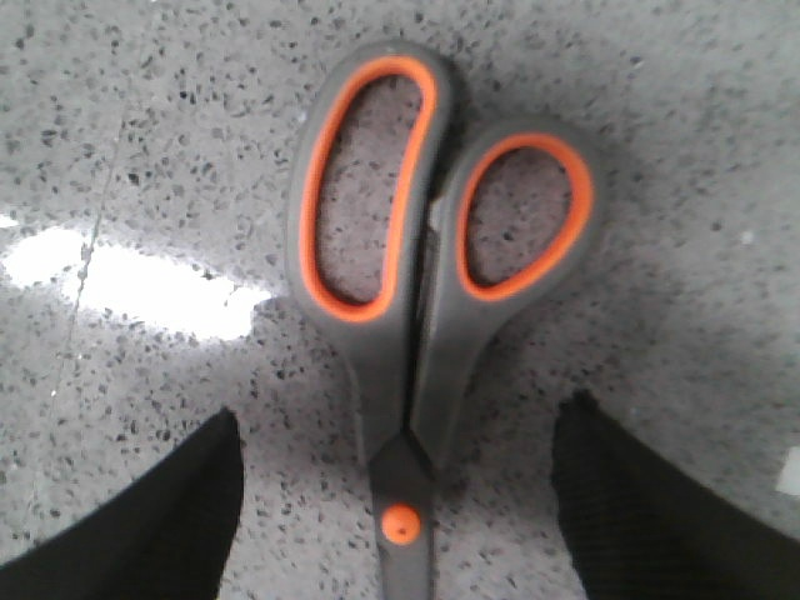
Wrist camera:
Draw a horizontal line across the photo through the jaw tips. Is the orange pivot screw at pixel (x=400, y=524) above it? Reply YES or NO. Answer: NO.
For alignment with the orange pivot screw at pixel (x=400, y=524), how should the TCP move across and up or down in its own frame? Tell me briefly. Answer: Shift 1 mm to the left and 44 mm down.
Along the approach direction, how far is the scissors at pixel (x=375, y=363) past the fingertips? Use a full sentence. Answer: Along where the gripper points, the separation between its tips and the scissors at pixel (x=375, y=363) is 43 mm.
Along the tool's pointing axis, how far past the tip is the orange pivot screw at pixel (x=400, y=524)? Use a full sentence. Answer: The axial distance from the jaws to the orange pivot screw at pixel (x=400, y=524) is 30 mm.
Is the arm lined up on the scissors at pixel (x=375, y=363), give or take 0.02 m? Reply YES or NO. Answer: YES
